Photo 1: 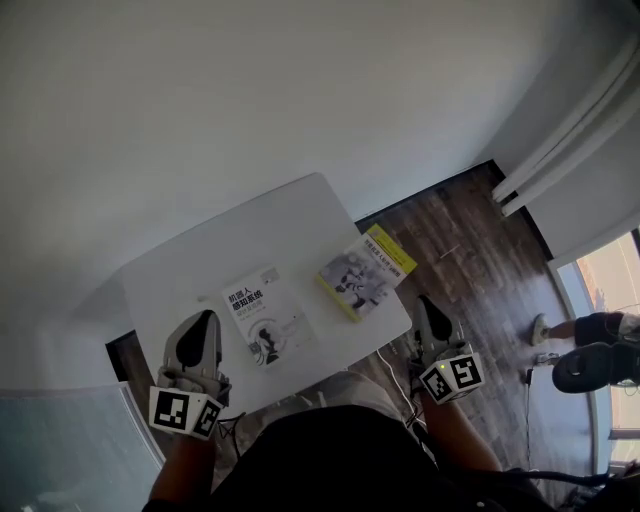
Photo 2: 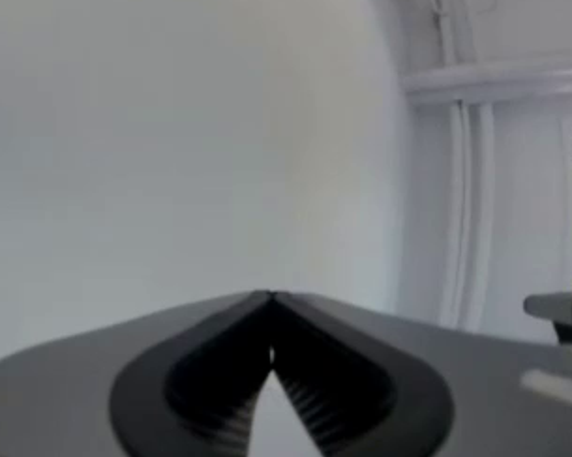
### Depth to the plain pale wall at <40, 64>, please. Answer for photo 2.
That's 23.8 centimeters.

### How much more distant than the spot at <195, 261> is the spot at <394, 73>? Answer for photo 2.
86.8 centimeters.

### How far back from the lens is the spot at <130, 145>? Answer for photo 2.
36.5 centimeters.

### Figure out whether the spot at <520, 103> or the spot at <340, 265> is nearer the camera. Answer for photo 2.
I'd say the spot at <340, 265>.

